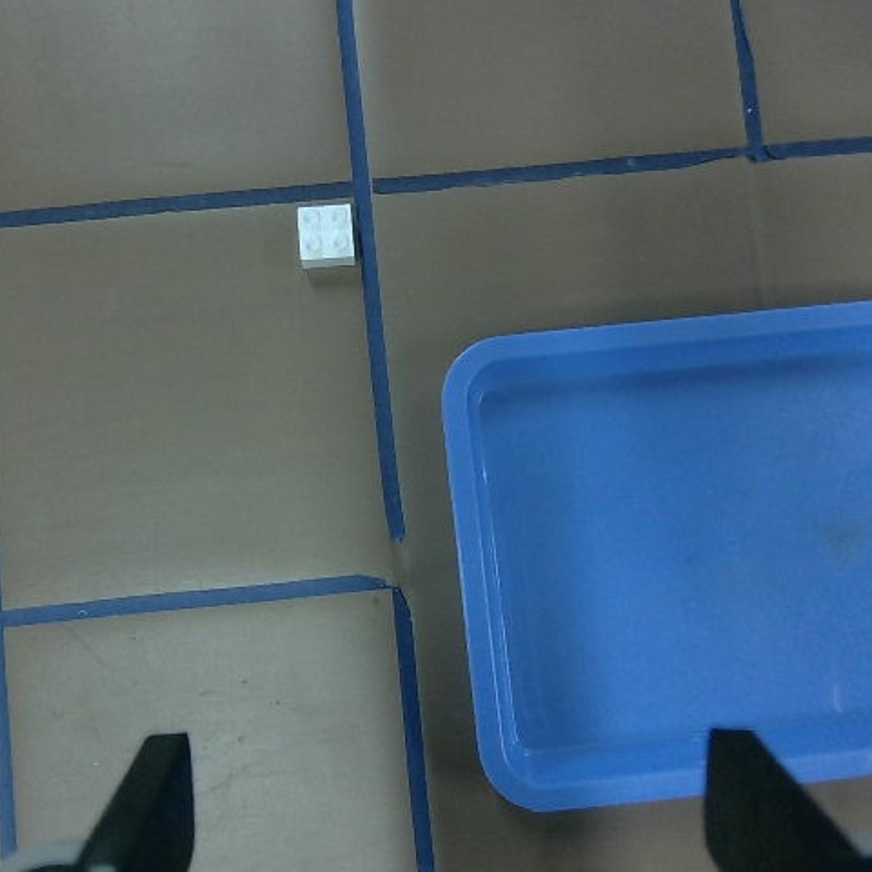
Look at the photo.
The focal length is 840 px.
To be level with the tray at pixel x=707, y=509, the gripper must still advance 34.6 cm.
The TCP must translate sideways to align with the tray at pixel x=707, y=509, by 18.0 cm to the right.
